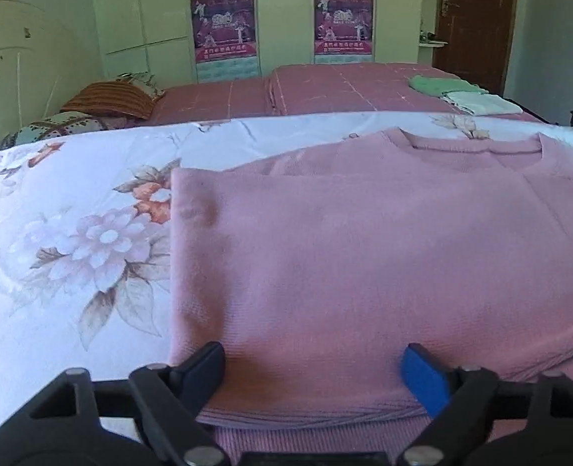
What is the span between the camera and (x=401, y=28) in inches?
85.48

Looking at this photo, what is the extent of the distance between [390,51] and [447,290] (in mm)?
2514

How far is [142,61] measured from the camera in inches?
81.75

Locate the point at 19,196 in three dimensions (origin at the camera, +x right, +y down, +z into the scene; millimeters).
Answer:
(-252, -40, 285)

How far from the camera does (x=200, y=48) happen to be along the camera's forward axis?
2102 mm

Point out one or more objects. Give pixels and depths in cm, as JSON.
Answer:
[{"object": "pink sweater", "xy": [374, 243], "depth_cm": 21.2}]

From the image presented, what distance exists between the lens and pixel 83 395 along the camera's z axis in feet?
0.25

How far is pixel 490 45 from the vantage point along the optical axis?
8.651 ft

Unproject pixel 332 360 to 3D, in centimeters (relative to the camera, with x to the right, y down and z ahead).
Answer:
(1.9, 5.4, 15.2)

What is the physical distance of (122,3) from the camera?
182.2 cm

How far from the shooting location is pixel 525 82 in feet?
8.93

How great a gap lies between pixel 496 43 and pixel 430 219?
11.229 feet

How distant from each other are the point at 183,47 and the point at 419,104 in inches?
61.64

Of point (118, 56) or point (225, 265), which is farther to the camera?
point (118, 56)

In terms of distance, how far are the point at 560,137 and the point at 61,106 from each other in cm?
180.1

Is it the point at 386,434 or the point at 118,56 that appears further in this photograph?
the point at 118,56

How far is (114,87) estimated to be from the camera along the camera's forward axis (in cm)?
141.5

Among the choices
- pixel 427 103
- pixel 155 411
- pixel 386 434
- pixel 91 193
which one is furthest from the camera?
pixel 427 103
